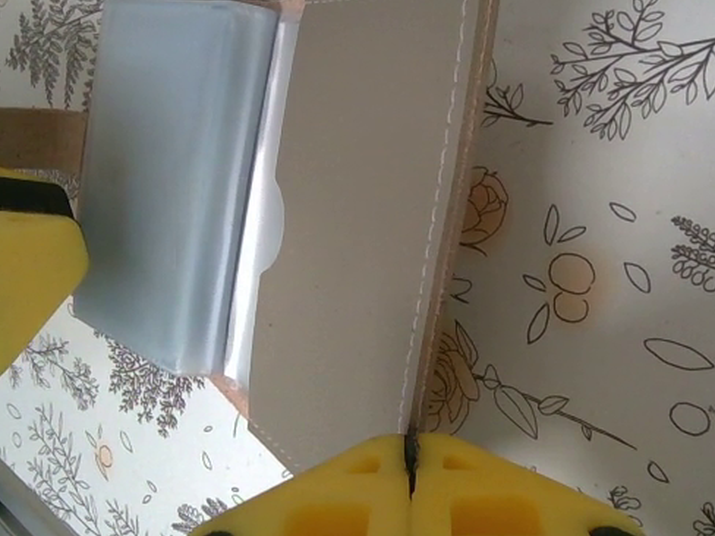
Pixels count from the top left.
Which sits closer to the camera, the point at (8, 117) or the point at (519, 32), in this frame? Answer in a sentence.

That's the point at (519, 32).

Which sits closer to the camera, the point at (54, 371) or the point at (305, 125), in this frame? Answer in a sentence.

That's the point at (305, 125).

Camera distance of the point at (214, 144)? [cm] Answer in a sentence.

That's 14.1 cm.

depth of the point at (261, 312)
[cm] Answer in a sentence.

I'd say 14.1 cm.

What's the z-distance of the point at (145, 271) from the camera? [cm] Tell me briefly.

15.7 cm or so.

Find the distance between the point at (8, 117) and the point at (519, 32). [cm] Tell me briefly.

Straight line: 15.8 cm.

